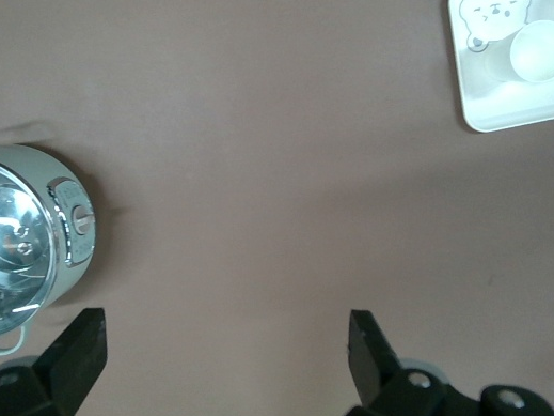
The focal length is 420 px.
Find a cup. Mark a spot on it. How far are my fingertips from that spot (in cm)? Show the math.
Where the fingertips would meet: pixel (227, 332), depth ~ 16.4 cm
Cup: pixel (540, 52), depth ~ 52.7 cm
Forward = object depth - fingertip depth = 52.7 - 16.4 = 36.3 cm
Right of the fingertips ~ 38.0 cm
Down from the fingertips ~ -22.0 cm
Straight-line distance = sqrt(forward**2 + right**2 + down**2) = sqrt(36.3**2 + 38.0**2 + (-22.0)**2) = 57.0 cm
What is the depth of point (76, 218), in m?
0.56
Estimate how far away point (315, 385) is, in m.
0.67
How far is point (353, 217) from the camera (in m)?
0.64
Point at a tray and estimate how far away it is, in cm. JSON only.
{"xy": [506, 111], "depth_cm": 60.9}
